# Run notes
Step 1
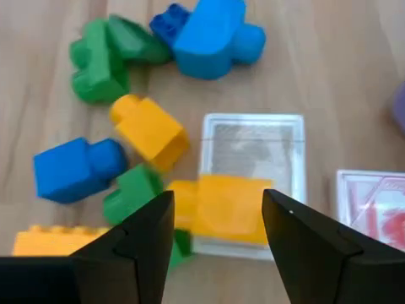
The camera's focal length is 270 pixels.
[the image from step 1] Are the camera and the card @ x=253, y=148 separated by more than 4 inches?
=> yes
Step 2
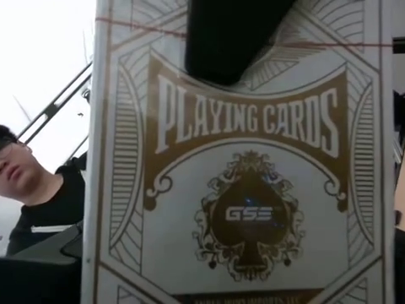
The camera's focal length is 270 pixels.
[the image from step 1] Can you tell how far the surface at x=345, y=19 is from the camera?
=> About 8.8 inches.
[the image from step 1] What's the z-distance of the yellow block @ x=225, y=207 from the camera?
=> The depth is 5.3 inches.
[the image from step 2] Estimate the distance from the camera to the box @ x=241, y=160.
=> The box @ x=241, y=160 sits about 2.3 inches away.
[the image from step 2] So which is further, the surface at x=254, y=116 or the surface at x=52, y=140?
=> My answer is the surface at x=52, y=140.
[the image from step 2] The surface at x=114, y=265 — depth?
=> Maybe 2.1 inches.
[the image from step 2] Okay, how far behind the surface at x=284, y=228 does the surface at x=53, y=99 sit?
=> Estimated 114.8 inches.
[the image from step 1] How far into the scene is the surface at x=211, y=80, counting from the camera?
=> Maybe 8.7 inches.
